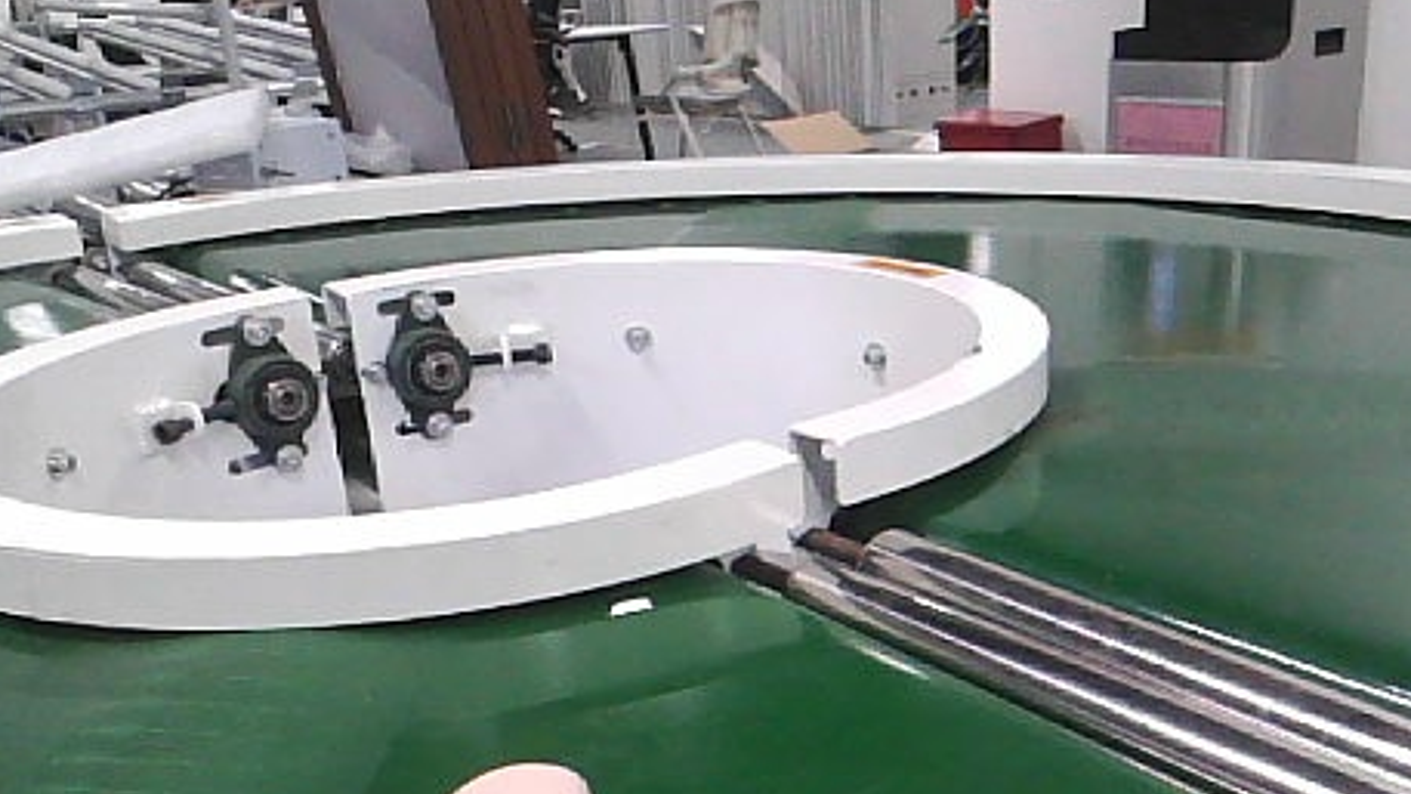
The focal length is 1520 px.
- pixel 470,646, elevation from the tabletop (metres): 0.000
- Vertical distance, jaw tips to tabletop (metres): 0.174
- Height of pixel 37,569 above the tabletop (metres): 0.030
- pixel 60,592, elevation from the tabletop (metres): 0.021
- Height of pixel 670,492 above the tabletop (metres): 0.040
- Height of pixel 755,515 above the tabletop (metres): 0.023
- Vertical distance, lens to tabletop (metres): 0.248
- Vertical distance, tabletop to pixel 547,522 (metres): 0.038
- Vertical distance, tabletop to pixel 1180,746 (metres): 0.000
